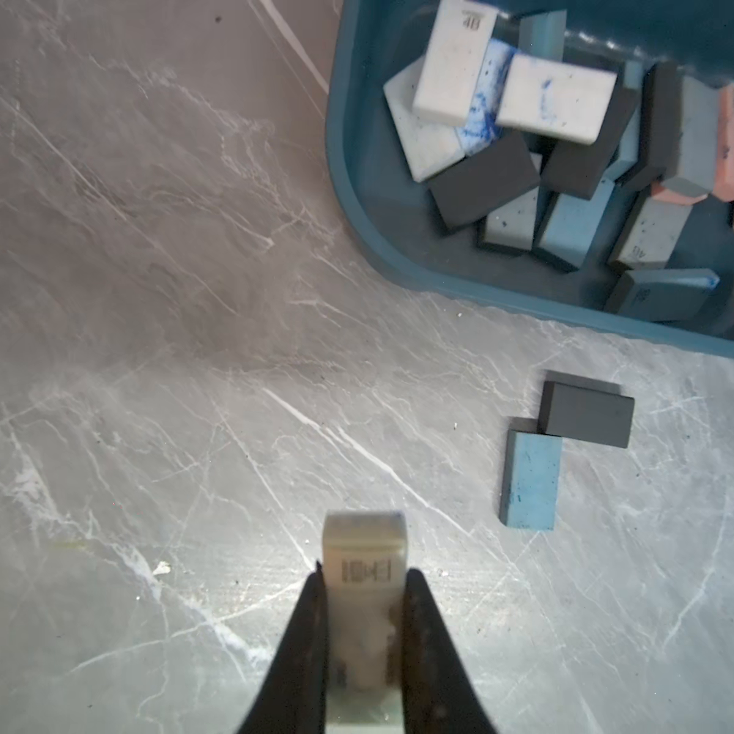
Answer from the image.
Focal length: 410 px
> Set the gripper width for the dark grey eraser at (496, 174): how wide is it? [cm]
2.5 cm
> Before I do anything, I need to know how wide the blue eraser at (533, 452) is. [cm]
2.8 cm
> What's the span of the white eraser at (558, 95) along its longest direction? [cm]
4.5 cm
